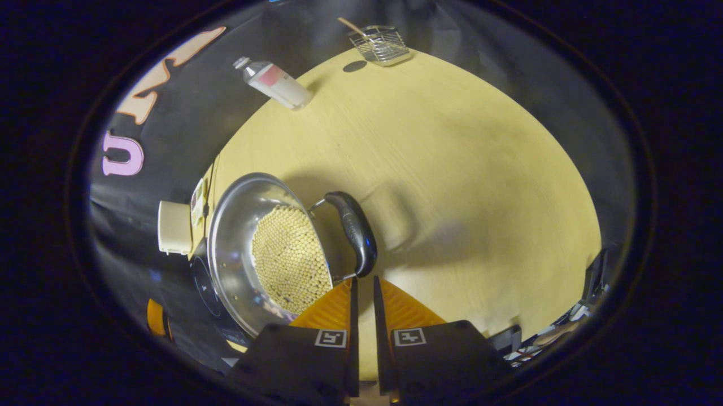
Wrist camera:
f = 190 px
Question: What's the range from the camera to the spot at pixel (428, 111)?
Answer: 193 mm

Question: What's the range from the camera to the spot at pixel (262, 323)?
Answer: 209 mm

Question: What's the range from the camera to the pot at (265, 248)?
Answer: 261 mm

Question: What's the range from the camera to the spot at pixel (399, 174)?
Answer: 197 mm

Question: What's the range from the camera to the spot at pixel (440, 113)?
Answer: 186 mm

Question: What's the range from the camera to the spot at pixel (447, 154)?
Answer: 177 mm

